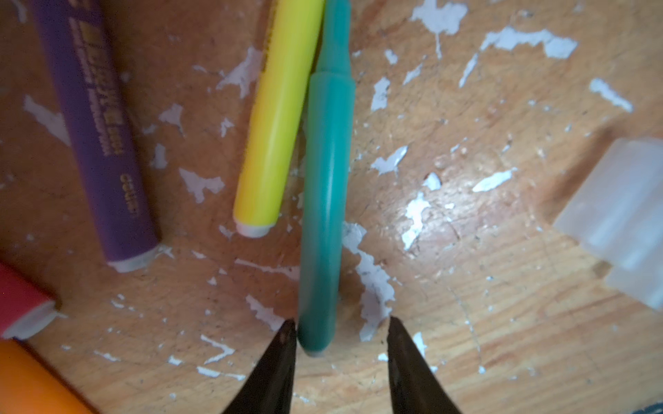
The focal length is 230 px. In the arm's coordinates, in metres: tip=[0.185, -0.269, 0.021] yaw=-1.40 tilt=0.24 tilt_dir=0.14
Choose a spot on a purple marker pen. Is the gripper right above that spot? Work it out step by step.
Purple marker pen: pixel (70, 20)
Where the gripper would land: (335, 333)
Gap right in the image ≈ -0.077 m
Gap up in the image ≈ 0.103 m
Image right, in the arm's axes = (cos(yaw), sin(yaw)) = (cos(-1.40), sin(-1.40)) = (0.170, -0.985)
Image up, in the arm's axes = (-sin(yaw), cos(yaw)) = (0.985, 0.170)
Move = gap right · image right + gap up · image up = -0.077 · (0.170, -0.985) + 0.103 · (0.985, 0.170) = (0.088, 0.093) m
New position = tip + move = (0.185, -0.269) + (0.088, 0.093) = (0.273, -0.176) m
Length of the move = √(0.088² + 0.093²) = 0.128 m
Lined up (within 0.02 m)? 0.128 ≥ 0.02, so no
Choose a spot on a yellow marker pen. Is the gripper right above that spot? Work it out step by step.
Yellow marker pen: pixel (293, 30)
Where the gripper would land: (335, 333)
Gap right in the image ≈ -0.012 m
Gap up in the image ≈ 0.101 m
Image right, in the arm's axes = (cos(yaw), sin(yaw)) = (cos(-1.40), sin(-1.40)) = (0.170, -0.985)
Image up, in the arm's axes = (-sin(yaw), cos(yaw)) = (0.985, 0.170)
Move = gap right · image right + gap up · image up = -0.012 · (0.170, -0.985) + 0.101 · (0.985, 0.170) = (0.097, 0.029) m
New position = tip + move = (0.185, -0.269) + (0.097, 0.029) = (0.282, -0.240) m
Length of the move = √(0.097² + 0.029²) = 0.101 m
Lined up (within 0.02 m)? 0.101 ≥ 0.02, so no
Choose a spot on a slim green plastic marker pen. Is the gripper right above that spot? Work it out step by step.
Slim green plastic marker pen: pixel (332, 84)
Where the gripper would land: (335, 333)
Gap right in the image ≈ 0.000 m
Gap up in the image ≈ 0.086 m
Image right, in the arm's axes = (cos(yaw), sin(yaw)) = (cos(-1.40), sin(-1.40)) = (0.170, -0.985)
Image up, in the arm's axes = (-sin(yaw), cos(yaw)) = (0.985, 0.170)
Move = gap right · image right + gap up · image up = 0.000 · (0.170, -0.985) + 0.086 · (0.985, 0.170) = (0.085, 0.015) m
New position = tip + move = (0.185, -0.269) + (0.085, 0.015) = (0.270, -0.254) m
Length of the move = √(0.085² + 0.015²) = 0.086 m
Lined up (within 0.02 m)? 0.086 ≥ 0.02, so no
